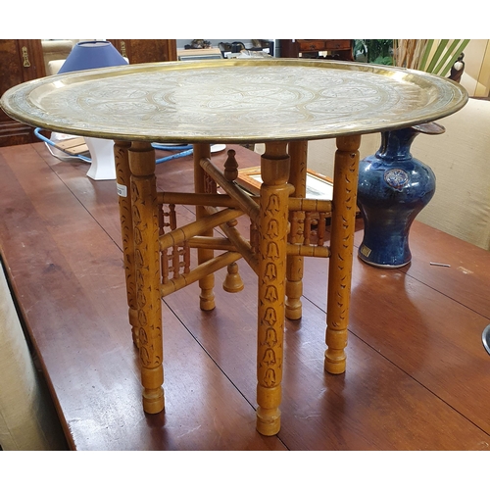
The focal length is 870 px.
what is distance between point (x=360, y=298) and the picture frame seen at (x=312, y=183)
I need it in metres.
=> 0.51 metres
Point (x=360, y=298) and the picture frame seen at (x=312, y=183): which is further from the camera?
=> The picture frame seen at (x=312, y=183)
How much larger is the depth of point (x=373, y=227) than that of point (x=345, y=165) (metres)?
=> 0.44 metres
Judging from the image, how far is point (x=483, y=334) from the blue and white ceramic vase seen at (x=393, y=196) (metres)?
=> 0.38 metres
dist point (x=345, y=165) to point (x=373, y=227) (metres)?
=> 0.47 metres
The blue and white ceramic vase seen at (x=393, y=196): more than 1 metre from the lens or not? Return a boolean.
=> True
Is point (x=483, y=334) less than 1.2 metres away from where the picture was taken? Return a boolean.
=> False
